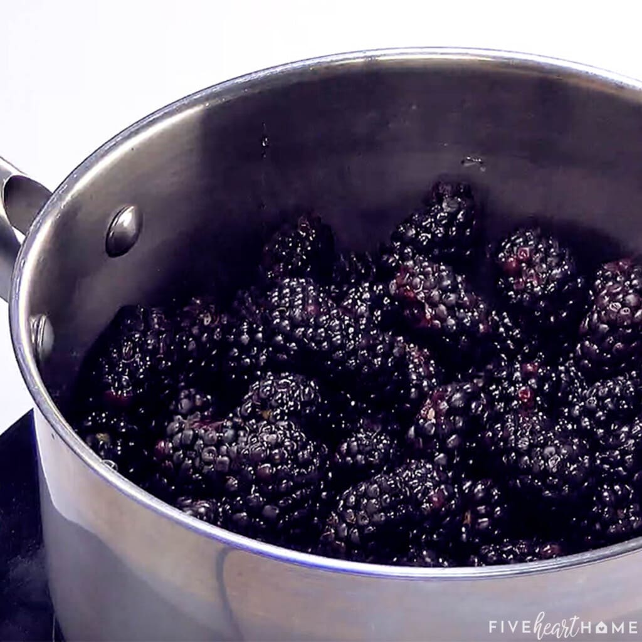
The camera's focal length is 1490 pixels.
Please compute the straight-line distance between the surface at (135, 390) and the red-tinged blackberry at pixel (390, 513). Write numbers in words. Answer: seven centimetres
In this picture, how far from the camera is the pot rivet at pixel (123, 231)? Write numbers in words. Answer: thirty-five centimetres
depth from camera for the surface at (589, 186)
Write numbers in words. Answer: thirty-seven centimetres
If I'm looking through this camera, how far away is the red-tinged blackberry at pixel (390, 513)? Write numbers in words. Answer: thirty-two centimetres
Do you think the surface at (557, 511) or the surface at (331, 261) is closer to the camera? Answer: the surface at (557, 511)
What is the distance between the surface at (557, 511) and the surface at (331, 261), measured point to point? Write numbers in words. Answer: nine centimetres
